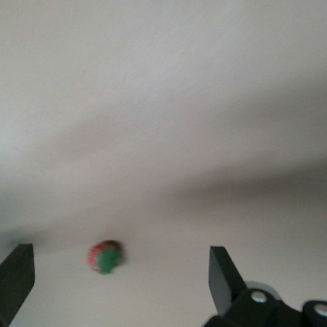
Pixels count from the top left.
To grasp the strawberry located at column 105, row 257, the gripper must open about 1.5 inches.
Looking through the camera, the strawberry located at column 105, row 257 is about 11.9 inches away.
